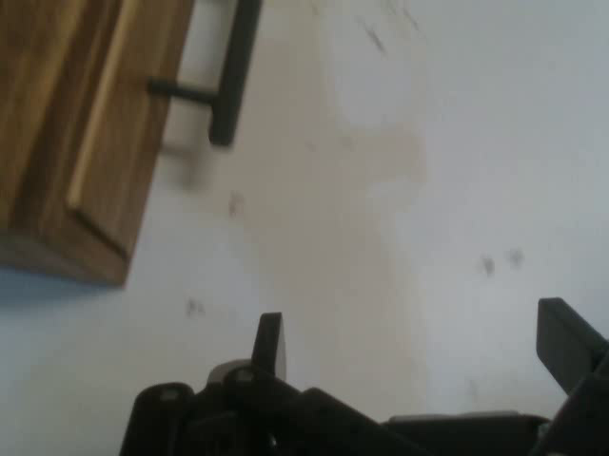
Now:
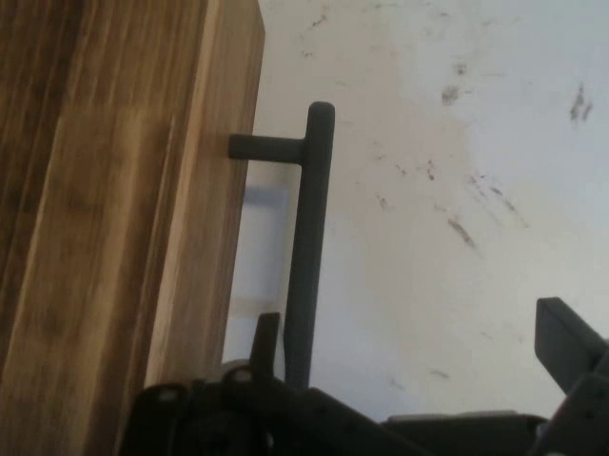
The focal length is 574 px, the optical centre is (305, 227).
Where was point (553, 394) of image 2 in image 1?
[434, 167]
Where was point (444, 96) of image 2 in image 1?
out of view
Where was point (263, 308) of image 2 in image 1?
[209, 83]
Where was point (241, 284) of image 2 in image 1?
[192, 63]
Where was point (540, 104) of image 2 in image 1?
out of view
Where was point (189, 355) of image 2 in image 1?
[151, 53]
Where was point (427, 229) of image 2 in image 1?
[352, 40]
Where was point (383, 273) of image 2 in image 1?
[312, 68]
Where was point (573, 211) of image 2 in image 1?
[466, 40]
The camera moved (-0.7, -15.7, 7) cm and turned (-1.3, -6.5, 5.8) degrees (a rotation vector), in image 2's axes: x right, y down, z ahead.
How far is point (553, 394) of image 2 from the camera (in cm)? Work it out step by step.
Match in image 1: (434, 167)
Lens distortion: small
Without the rotation = (434, 167) rotated by (1.3, 6.5, -5.8) degrees = (497, 135)
Disparity in y = 135 - 394 = -259 px
Pixels from centre = 135 - 227 = -92 px
Depth = (focal length · move down - pixels from centre · move ahead) / disparity = (574 · (-15.7) - (-92) · 7) / (-259) = (-9011.8 - (-644)) / (-259) = -8367.8 / (-259) = 32.3 cm
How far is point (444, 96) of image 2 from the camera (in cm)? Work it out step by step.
Match in image 1: out of view, so can't triangulate
Depth ≈ 37.8 cm
